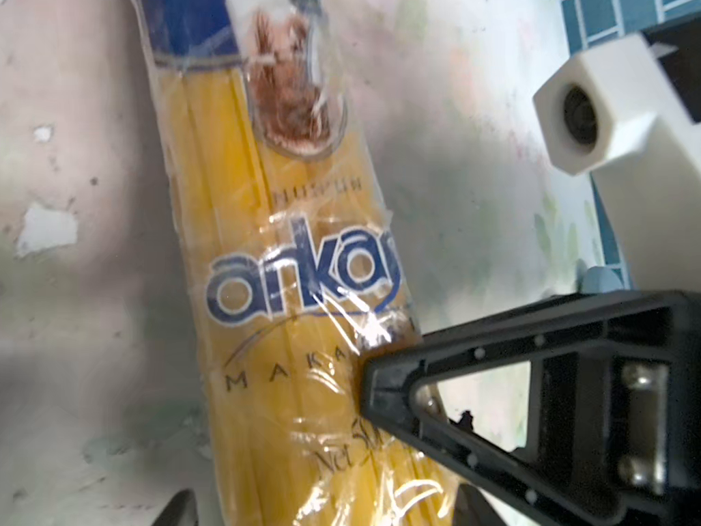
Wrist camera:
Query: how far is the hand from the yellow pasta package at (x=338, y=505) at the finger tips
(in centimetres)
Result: 2
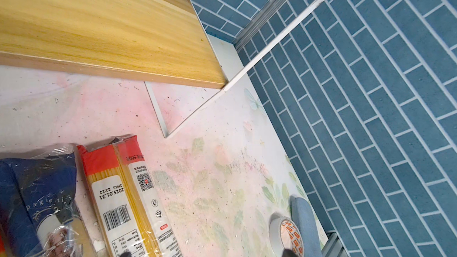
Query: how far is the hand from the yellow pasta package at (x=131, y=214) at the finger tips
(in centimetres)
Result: 19
